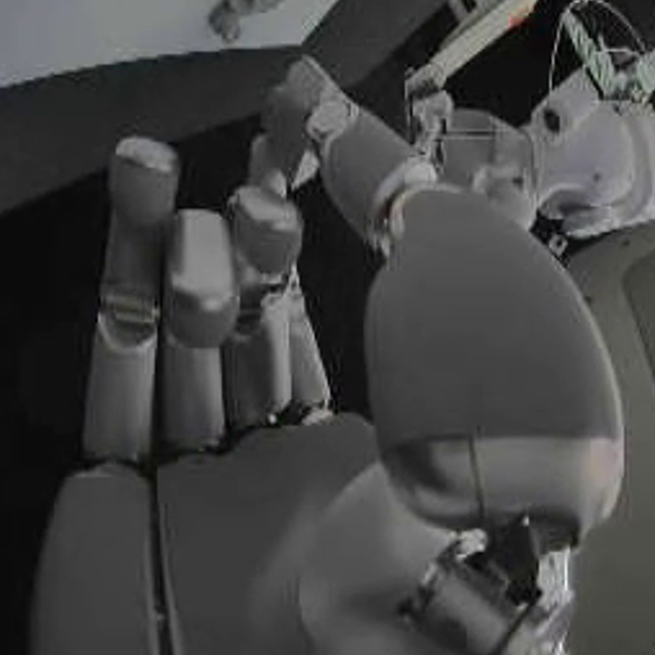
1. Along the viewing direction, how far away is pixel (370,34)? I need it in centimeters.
Maybe 46.9cm.
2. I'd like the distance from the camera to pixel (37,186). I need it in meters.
Depth: 0.224m.
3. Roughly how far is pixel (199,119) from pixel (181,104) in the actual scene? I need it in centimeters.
It's about 6.3cm.
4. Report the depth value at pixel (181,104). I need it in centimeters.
Estimated at 29.3cm.
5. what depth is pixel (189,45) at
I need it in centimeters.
Estimated at 21.4cm.
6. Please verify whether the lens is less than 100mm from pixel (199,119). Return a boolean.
False
